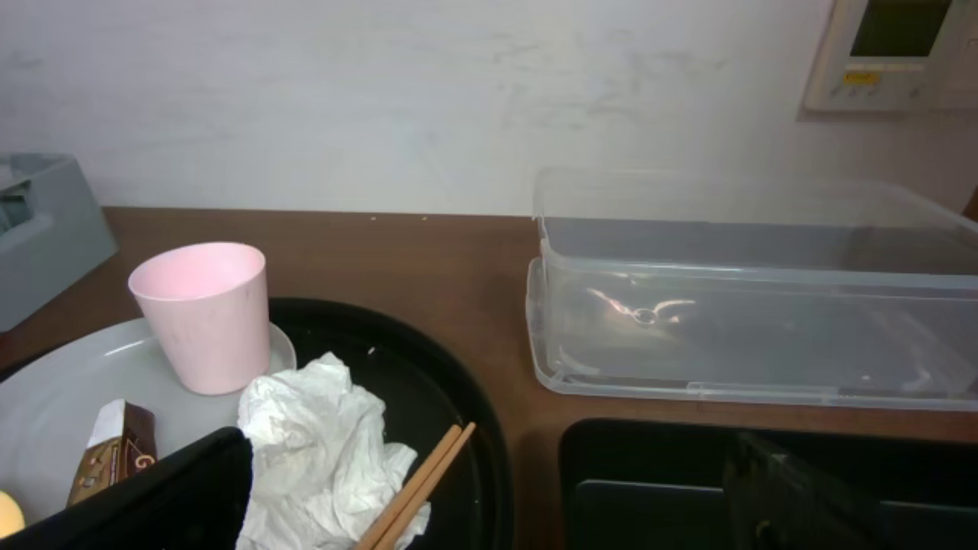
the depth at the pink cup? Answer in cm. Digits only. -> 30.0
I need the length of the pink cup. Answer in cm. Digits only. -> 10.0
